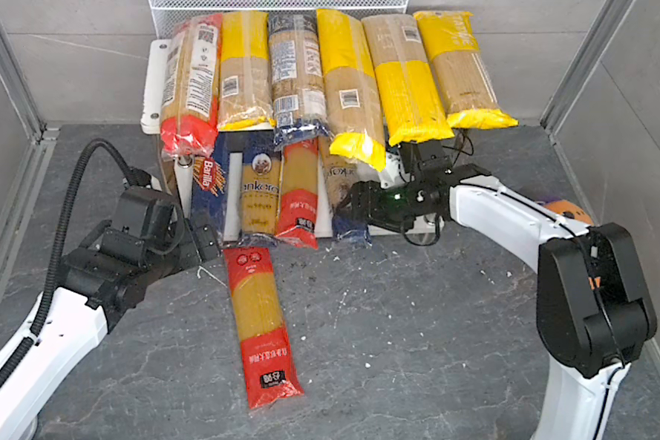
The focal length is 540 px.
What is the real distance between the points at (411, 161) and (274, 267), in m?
0.340
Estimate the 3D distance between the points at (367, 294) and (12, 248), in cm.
68.0
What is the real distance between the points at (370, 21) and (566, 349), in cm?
54.7
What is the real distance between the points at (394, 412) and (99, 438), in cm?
45.1
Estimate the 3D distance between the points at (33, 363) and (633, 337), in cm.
56.4
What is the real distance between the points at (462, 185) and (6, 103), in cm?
95.7
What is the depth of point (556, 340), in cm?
54.8
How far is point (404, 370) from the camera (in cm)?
87.6
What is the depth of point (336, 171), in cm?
102.6
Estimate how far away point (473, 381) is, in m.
0.872
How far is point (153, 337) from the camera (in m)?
0.919
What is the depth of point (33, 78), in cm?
116.7
